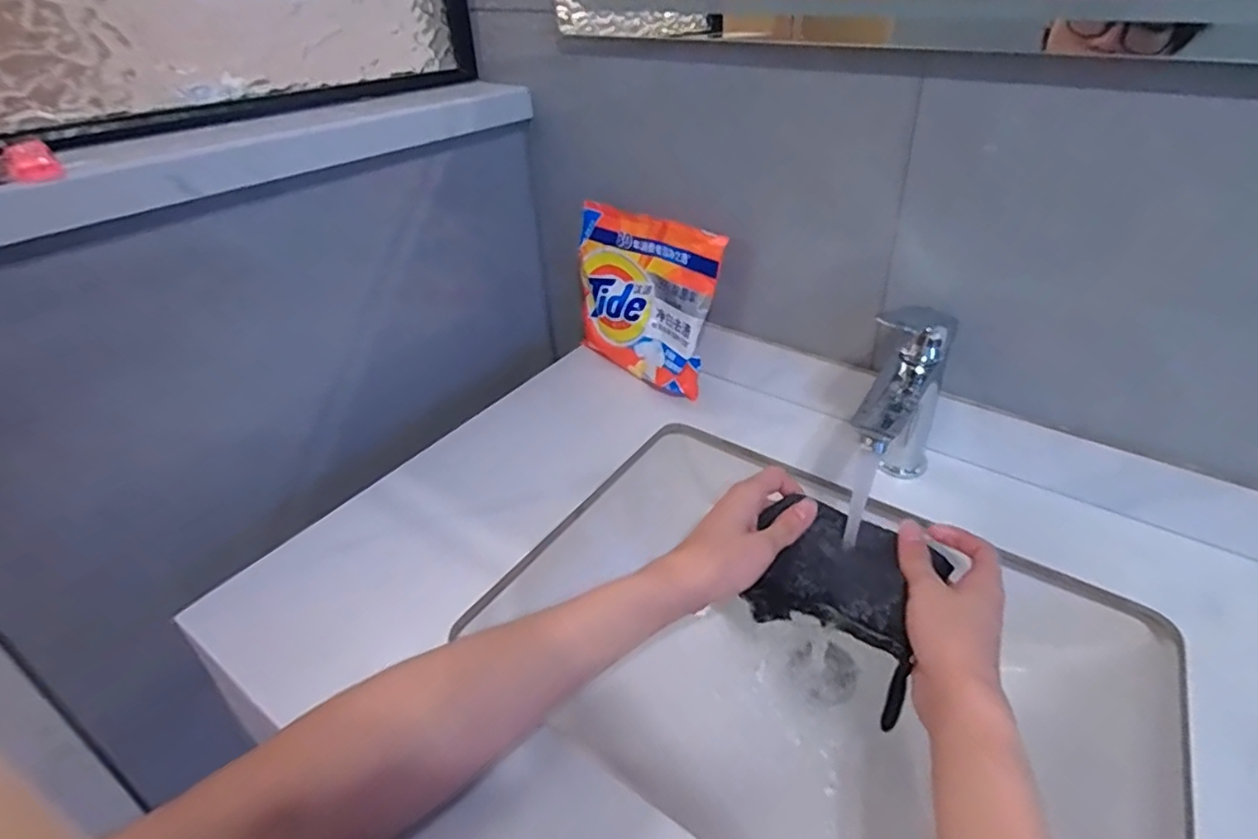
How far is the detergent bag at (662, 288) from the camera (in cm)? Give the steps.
Endpoints: (672, 220), (640, 380)
Physical size ≈ 17.7 cm
Size in the image = √((672 - 640)² + (380 - 220)²) = 163 px
Focal length ≈ 630 px
Distance from the camera = focal length × physical size / size in the image = 630 × 17.7 / 163 = 68.4 cm
